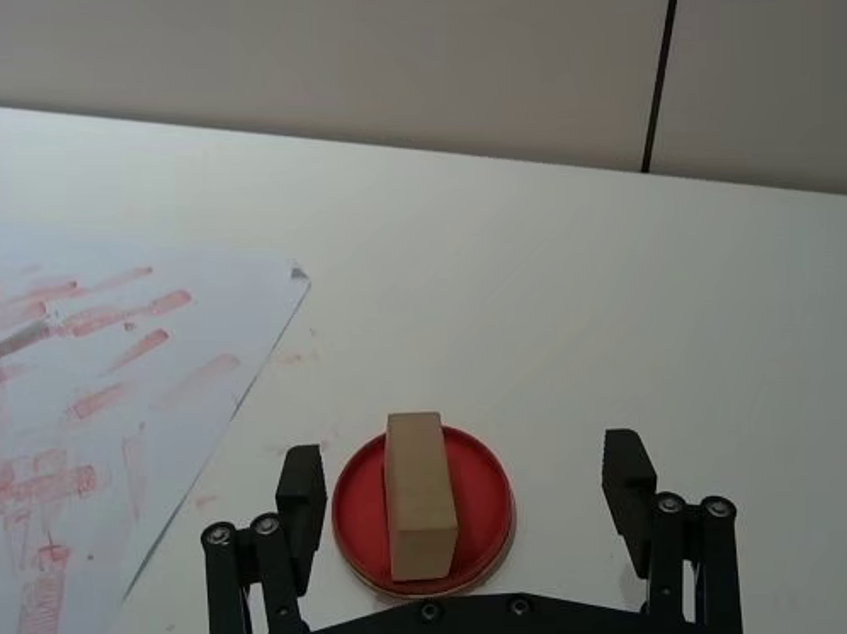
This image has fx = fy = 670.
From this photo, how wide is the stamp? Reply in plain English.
2.3 cm wide.
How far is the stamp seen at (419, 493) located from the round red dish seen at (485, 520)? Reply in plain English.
I get 4.2 cm.
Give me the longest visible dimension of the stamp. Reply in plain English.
5.5 cm or so.
